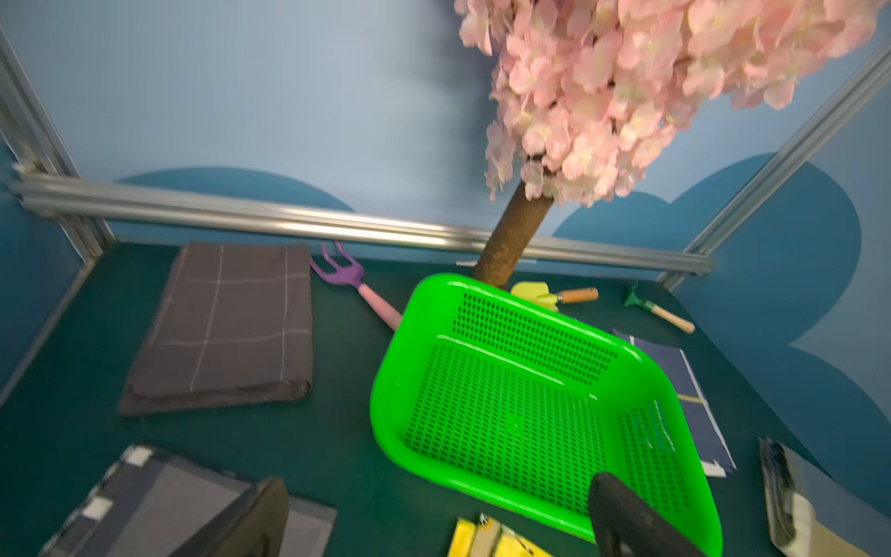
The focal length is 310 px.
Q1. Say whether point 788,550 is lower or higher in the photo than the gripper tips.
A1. lower

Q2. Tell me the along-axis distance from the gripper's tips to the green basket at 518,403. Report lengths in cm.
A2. 25 centimetres

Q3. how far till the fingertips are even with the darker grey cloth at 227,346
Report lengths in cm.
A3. 23 centimetres

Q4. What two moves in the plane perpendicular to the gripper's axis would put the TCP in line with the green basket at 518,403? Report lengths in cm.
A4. right 11 centimetres; down 24 centimetres

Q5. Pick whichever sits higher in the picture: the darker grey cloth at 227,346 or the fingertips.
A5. the darker grey cloth at 227,346

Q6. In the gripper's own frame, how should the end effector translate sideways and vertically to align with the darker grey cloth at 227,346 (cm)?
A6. left 24 centimetres; down 13 centimetres

